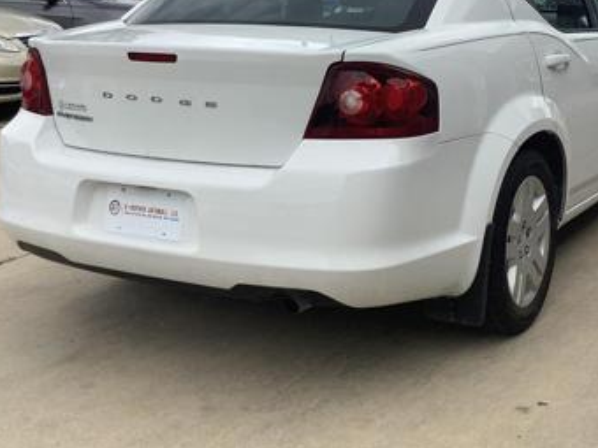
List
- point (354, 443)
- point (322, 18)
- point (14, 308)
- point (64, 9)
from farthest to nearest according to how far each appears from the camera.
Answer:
point (64, 9), point (14, 308), point (322, 18), point (354, 443)

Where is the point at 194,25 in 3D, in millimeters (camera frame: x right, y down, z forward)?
(-397, -755, 3883)

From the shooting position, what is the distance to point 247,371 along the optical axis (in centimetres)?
377

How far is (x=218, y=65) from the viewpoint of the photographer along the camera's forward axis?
3350 millimetres

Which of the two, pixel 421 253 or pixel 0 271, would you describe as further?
pixel 0 271

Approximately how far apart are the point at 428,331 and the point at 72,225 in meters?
1.44

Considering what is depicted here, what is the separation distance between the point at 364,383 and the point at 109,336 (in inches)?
43.9

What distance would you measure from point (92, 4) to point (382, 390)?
8.00m

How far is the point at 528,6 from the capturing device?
416 centimetres

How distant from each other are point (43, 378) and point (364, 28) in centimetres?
172

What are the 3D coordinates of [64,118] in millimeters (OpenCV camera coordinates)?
(-857, -387, 3776)

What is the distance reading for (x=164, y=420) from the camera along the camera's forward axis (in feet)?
11.2

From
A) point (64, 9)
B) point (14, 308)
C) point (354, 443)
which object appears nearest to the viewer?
point (354, 443)

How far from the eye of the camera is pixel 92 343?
4089 mm

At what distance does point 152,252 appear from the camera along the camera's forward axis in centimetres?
347

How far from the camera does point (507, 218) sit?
3.71 metres

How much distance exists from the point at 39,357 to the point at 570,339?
2.04 metres

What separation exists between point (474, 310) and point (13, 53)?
251 inches

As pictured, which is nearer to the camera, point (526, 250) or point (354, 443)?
point (354, 443)

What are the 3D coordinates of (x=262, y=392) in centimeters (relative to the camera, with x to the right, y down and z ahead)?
(-12, 58, 360)

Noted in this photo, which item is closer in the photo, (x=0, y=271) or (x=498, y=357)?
(x=498, y=357)

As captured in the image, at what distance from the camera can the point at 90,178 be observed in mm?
3598

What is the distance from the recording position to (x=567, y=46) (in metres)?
4.31
